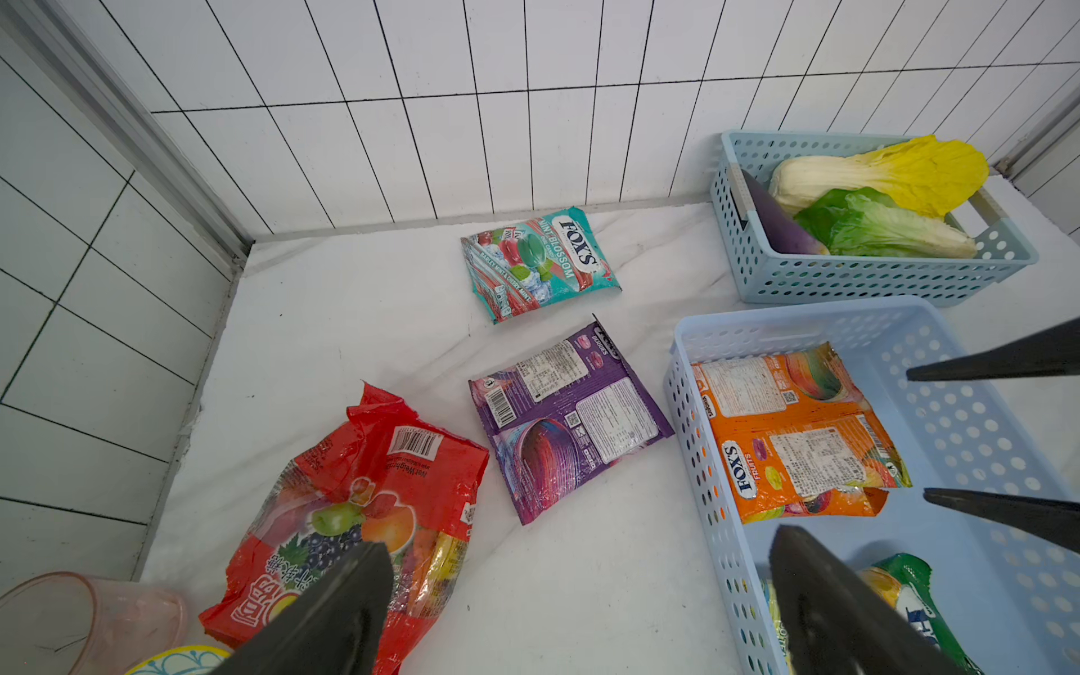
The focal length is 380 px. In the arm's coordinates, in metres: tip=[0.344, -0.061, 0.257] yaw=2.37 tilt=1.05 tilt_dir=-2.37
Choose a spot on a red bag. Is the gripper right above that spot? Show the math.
Red bag: at (384, 484)
Spot straight below the gripper: (541, 588)
Offset right in the image: about -0.119 m
Offset up in the image: about 0.059 m
Image right, in the arm's axes = (cos(yaw), sin(yaw)) = (cos(2.37), sin(2.37)) = (-0.717, 0.697)
Image up, in the arm's axes = (-sin(yaw), cos(yaw)) = (-0.697, -0.717)
Move = offset right * image right + offset up * image up = -0.119 * (-0.717, 0.697) + 0.059 * (-0.697, -0.717) = (0.044, -0.125) m
Target = tip + move = (0.344, -0.061) + (0.044, -0.125) = (0.388, -0.186) m
Length of the move = sqrt(0.044^2 + (-0.125)^2) = 0.133 m
Lined up (within 0.02 m)? 0.133 >= 0.02, so no
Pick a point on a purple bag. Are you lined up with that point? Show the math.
Purple bag: at (567, 411)
Spot straight below the gripper: (541, 588)
Offset right in the image: about 0.021 m
Offset up in the image: about 0.128 m
Image right, in the arm's axes = (cos(yaw), sin(yaw)) = (cos(2.37), sin(2.37)) = (-0.717, 0.697)
Image up, in the arm's axes = (-sin(yaw), cos(yaw)) = (-0.697, -0.717)
Move = offset right * image right + offset up * image up = 0.021 * (-0.717, 0.697) + 0.128 * (-0.697, -0.717) = (-0.104, -0.077) m
Target = tip + move = (0.344, -0.061) + (-0.104, -0.077) = (0.240, -0.138) m
Length of the move = sqrt((-0.104)^2 + (-0.077)^2) = 0.129 m
Lined up (within 0.02 m)? 0.129 >= 0.02, so no
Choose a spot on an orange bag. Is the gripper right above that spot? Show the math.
Orange bag: at (808, 453)
Spot straight below the gripper: (541, 588)
Offset right in the image: about 0.217 m
Offset up in the image: about 0.088 m
Image right, in the arm's axes = (cos(yaw), sin(yaw)) = (cos(2.37), sin(2.37)) = (-0.717, 0.697)
Image up, in the arm's axes = (-sin(yaw), cos(yaw)) = (-0.697, -0.717)
Move = offset right * image right + offset up * image up = 0.217 * (-0.717, 0.697) + 0.088 * (-0.697, -0.717) = (-0.217, 0.088) m
Target = tip + move = (0.344, -0.061) + (-0.217, 0.088) = (0.127, 0.027) m
Length of the move = sqrt((-0.217)^2 + 0.088^2) = 0.234 m
Lined up (within 0.02 m)? 0.234 >= 0.02, so no
